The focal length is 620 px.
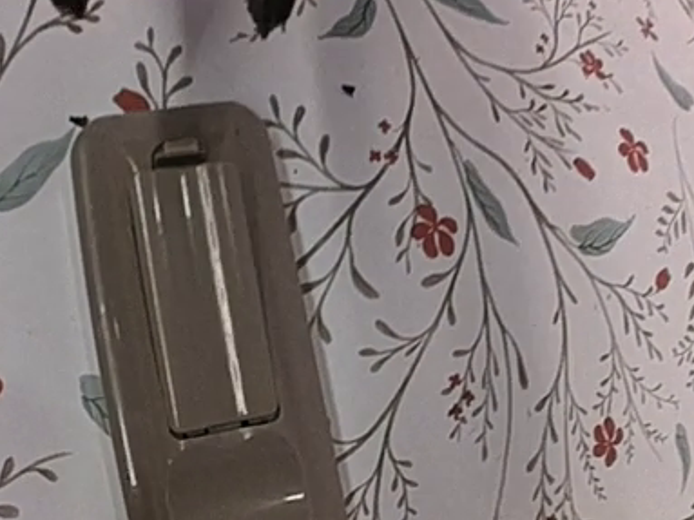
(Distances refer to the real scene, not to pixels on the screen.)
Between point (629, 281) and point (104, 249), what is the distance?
16.6 centimetres

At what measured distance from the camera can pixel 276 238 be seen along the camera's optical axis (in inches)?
5.50

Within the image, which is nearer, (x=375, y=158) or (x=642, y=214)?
(x=375, y=158)

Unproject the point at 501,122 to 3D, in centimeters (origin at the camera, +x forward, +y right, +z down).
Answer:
(19.4, 5.1, -4.4)

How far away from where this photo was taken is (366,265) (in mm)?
167

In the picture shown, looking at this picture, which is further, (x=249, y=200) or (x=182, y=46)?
(x=182, y=46)

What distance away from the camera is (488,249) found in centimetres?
18.1

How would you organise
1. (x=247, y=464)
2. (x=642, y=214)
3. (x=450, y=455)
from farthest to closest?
(x=642, y=214) > (x=450, y=455) > (x=247, y=464)

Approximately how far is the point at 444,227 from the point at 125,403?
102 mm

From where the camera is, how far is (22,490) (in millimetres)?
125

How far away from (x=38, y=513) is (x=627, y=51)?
0.848ft

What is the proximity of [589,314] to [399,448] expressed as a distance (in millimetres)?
78

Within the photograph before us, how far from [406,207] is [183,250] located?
72 mm

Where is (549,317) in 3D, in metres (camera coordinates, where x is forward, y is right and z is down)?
(0.183, 0.062, 0.018)

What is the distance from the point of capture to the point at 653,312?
0.198 m

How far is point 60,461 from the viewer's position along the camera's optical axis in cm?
13.0

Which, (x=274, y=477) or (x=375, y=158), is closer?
(x=274, y=477)

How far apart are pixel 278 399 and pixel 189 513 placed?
0.031 metres

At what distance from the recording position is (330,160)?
0.561ft

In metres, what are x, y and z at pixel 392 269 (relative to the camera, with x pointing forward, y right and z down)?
(0.169, 0.012, 0.002)

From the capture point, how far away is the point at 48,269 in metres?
0.140

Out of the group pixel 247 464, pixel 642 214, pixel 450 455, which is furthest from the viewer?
pixel 642 214

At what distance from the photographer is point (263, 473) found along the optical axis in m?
0.123
